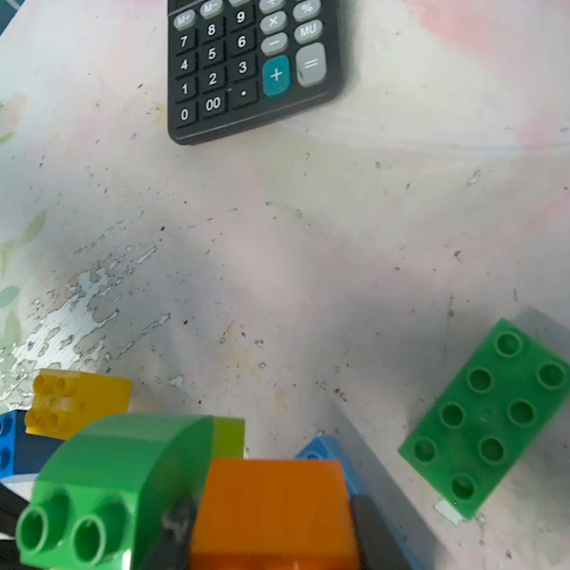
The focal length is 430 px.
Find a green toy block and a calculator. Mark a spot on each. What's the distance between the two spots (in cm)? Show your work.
Green toy block: at (501, 400), depth ~ 16.1 cm
Calculator: at (254, 61), depth ~ 27.2 cm
Offset in the image plane ~ 19.2 cm
Depth offset = 27.2 - 16.1 = 11.1 cm
Total distance = sqrt(offset in the image plane**2 + depth offset**2) = sqrt(19.2**2 + 11.1**2) = 22.2 cm
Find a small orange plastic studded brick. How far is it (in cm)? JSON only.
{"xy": [75, 397], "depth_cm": 22.7}
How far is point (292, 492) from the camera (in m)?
0.089
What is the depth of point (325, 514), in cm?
8.4
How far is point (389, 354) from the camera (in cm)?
20.2
